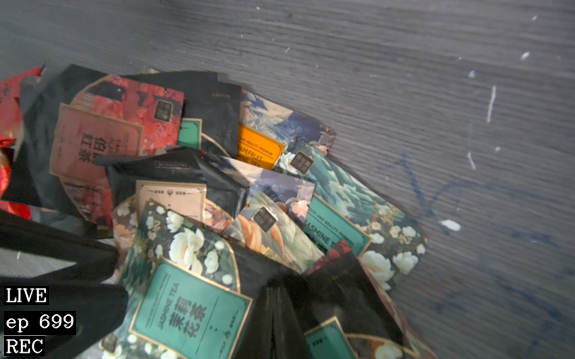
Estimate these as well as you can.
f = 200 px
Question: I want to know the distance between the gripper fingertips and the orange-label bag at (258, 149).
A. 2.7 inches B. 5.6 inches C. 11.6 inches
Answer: A

